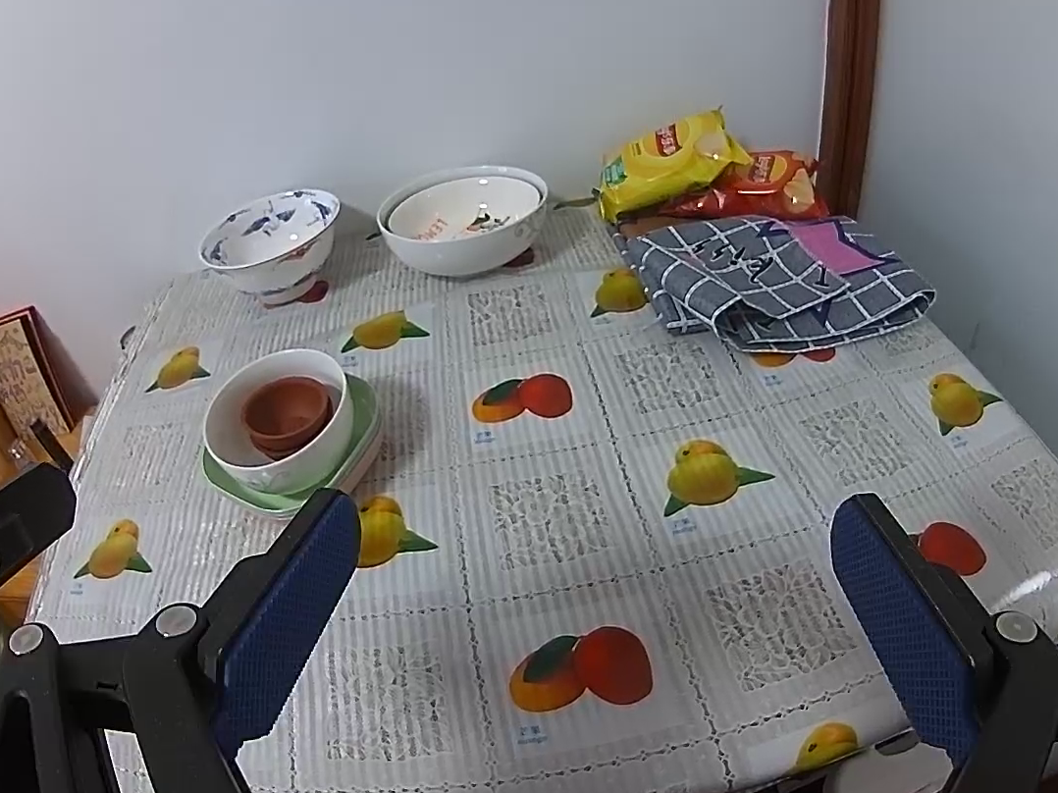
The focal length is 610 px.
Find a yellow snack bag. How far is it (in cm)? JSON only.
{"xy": [680, 158], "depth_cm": 67.0}
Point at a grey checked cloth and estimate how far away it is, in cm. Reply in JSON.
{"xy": [767, 283], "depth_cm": 57.2}
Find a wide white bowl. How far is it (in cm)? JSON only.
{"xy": [228, 442], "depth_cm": 38.5}
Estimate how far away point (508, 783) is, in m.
0.258
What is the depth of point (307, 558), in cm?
8.9
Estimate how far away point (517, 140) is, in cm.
74.3
